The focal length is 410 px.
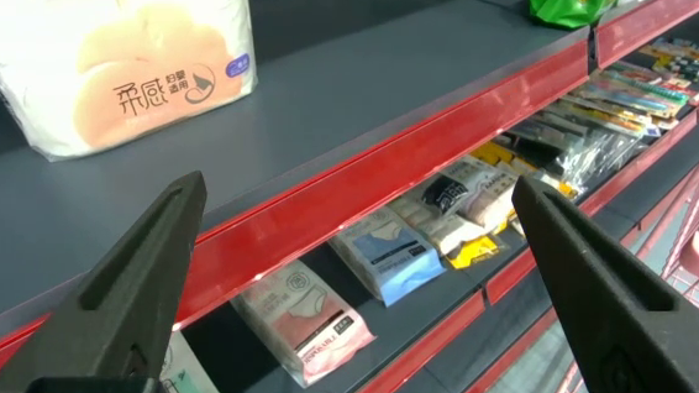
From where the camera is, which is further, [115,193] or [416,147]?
[416,147]

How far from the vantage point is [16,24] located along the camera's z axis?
19.7cm

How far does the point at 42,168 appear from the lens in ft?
0.821

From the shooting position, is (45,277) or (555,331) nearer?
(45,277)

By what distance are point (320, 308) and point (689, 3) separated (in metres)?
0.598

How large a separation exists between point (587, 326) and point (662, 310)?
16 millimetres

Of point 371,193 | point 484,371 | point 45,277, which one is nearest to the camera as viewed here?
point 45,277

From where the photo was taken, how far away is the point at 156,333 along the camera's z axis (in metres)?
0.092

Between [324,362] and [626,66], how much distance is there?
1.171 meters

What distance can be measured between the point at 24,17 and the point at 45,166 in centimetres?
9.4

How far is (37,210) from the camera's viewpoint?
22.4 centimetres

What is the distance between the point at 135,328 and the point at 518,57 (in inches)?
14.04

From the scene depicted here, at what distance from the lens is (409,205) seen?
29.38 inches

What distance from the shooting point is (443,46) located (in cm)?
37.0

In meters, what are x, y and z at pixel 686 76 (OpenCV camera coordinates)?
(0.930, -0.333, 1.181)

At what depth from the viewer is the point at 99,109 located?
24.3 centimetres

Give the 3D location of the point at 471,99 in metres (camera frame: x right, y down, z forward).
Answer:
(0.092, -0.074, 0.317)

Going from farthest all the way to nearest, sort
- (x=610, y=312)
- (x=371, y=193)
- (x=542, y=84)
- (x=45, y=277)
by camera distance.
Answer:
1. (x=542, y=84)
2. (x=371, y=193)
3. (x=45, y=277)
4. (x=610, y=312)

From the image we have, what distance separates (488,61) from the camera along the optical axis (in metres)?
0.345

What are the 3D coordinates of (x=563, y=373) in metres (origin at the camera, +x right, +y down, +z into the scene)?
(0.543, 0.451, 1.052)

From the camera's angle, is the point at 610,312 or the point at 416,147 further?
the point at 416,147

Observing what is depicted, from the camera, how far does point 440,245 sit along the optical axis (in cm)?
68.4

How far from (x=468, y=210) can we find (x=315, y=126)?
521 millimetres
